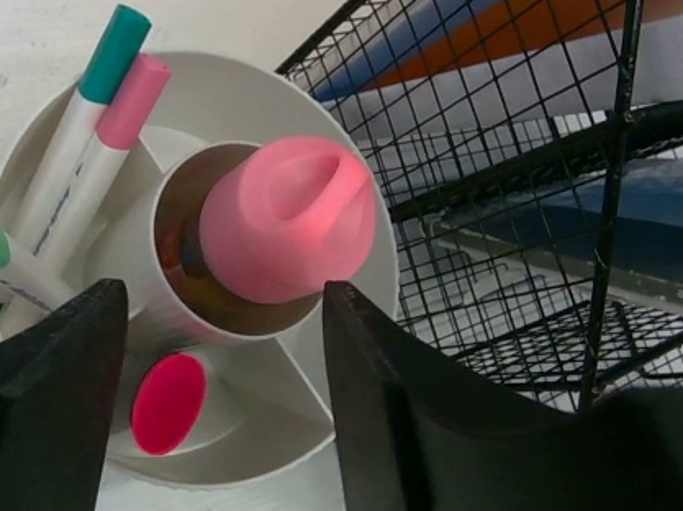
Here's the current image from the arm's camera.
(1) Before I do anything, I need to know how wide the pink-capped bottle at 282,225 is. (Unit: millimetres) Answer in a sentence.
Solution: The pink-capped bottle at 282,225 is roughly 38 millimetres across.
(2) I need to know which of the white pen holder at 253,434 and the pink-capped bottle at 282,225 is farther from the camera. Answer in a sentence.
Solution: When the white pen holder at 253,434 and the pink-capped bottle at 282,225 are compared by camera distance, the farther is the white pen holder.
(3) What distance is there between the pink-capped bottle at 282,225 and the white pen holder at 253,434? (Unit: millimetres) Answer in a sentence.
Solution: As the crow flies, the pink-capped bottle at 282,225 to the white pen holder at 253,434 is 107 millimetres.
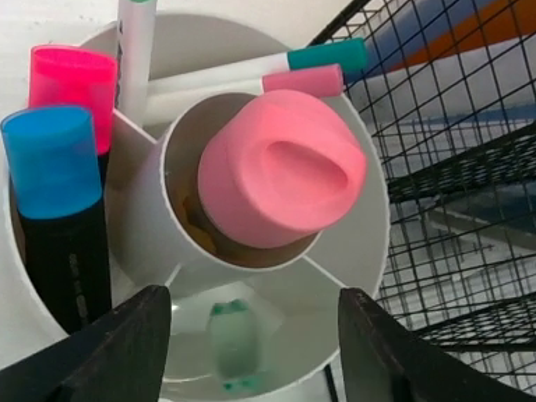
(4) Before I do anything, I need to know how wide the pink eraser at 281,175 is. (Unit: millimetres) Answer in a sentence.
Solution: The pink eraser at 281,175 is roughly 48 millimetres across.
(5) What distance is there between the pink eraser at 281,175 and the blue highlighter at 49,140? (Unit: millimetres) Answer in a sentence.
Solution: As the crow flies, the pink eraser at 281,175 to the blue highlighter at 49,140 is 71 millimetres.
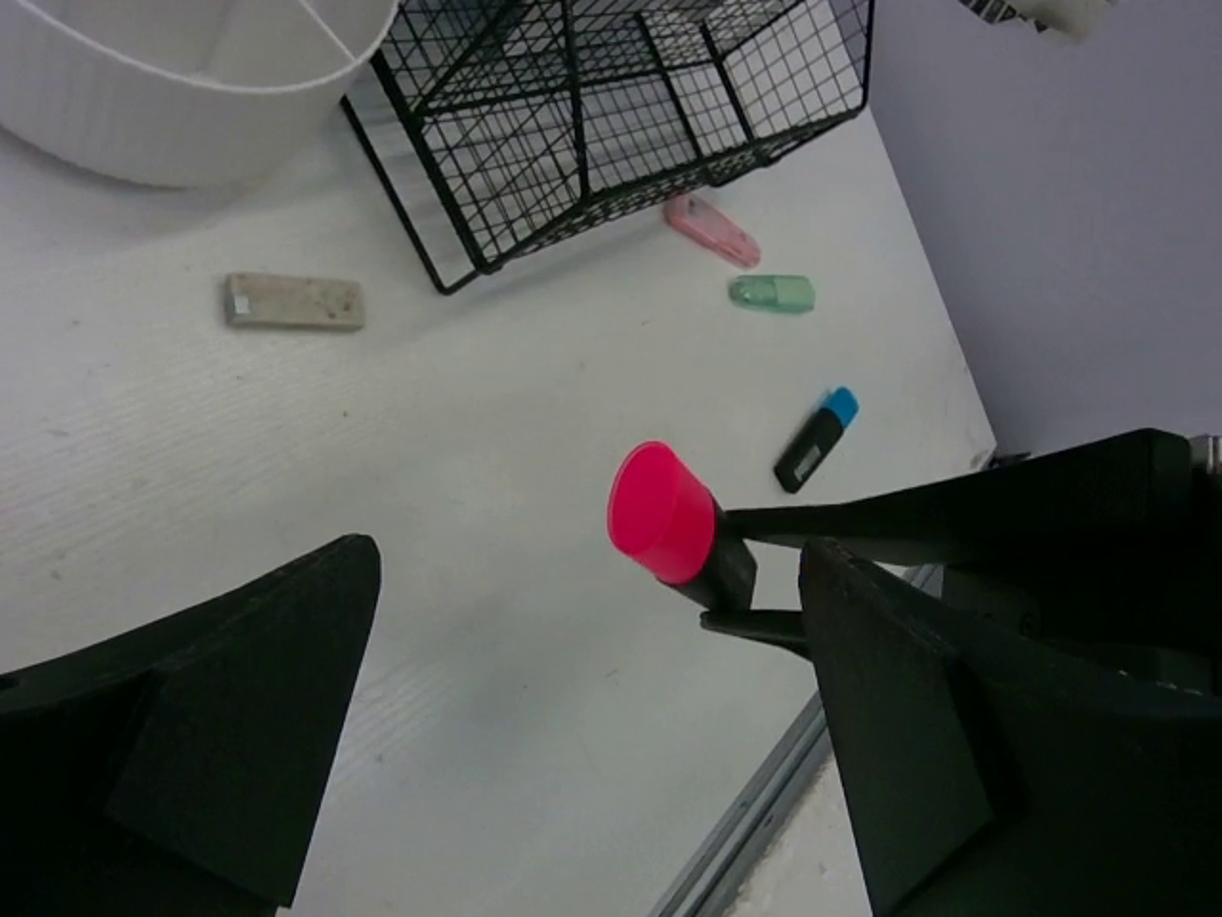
(6) Before I do anything, I need to know how wide the small grey eraser at 260,300 is. (Unit: millimetres) Answer in a sentence.
Solution: The small grey eraser at 260,300 is roughly 21 millimetres across.
